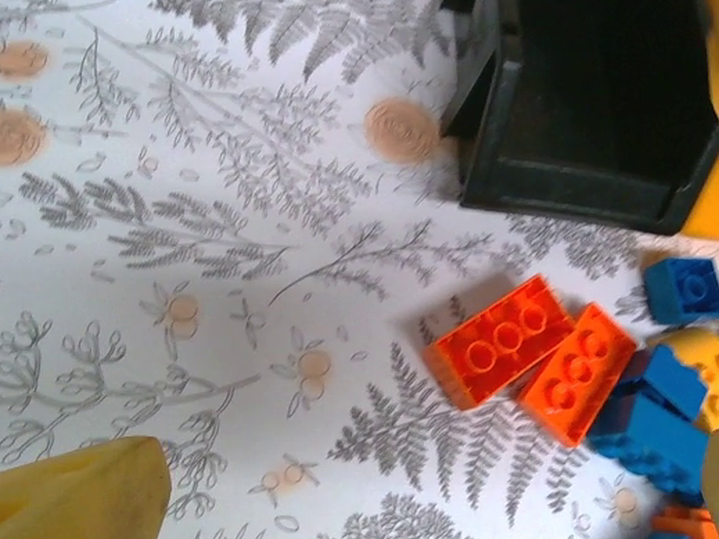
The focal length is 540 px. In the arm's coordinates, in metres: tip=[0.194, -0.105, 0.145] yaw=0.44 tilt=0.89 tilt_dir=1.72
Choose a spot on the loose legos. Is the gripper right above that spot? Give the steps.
Loose legos: at (558, 363)
Where the gripper would land: (321, 473)
Gap right in the image ≈ 0.106 m
Gap up in the image ≈ 0.046 m
Image right, in the arm's axes = (cos(yaw), sin(yaw)) = (cos(0.44), sin(0.44)) = (0.905, 0.426)
Image up, in the arm's axes = (-sin(yaw), cos(yaw)) = (-0.426, 0.905)
Move = gap right * image right + gap up * image up = 0.106 * (0.905, 0.426) + 0.046 * (-0.426, 0.905) = (0.076, 0.087) m
New position = tip + move = (0.194, -0.105) + (0.076, 0.087) = (0.270, -0.018) m
Distance to move = sqrt(0.076^2 + 0.087^2) = 0.116 m
Lined up (within 0.02 m)? 0.116 >= 0.02, so no
